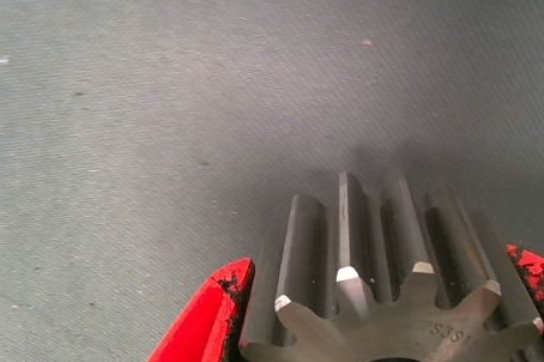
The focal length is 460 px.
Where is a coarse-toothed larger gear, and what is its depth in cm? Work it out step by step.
Location: (392, 321)
Edges: (249, 303), (532, 303)
Span in the image = 532 - 249 = 283 px
Actual span ≈ 4.3 cm
Distance from the camera = focal length · actual span / span in the image = 460 · 4.3 / 283 = 7.0 cm
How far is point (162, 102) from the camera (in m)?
0.094
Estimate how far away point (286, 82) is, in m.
0.095
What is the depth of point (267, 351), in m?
0.066
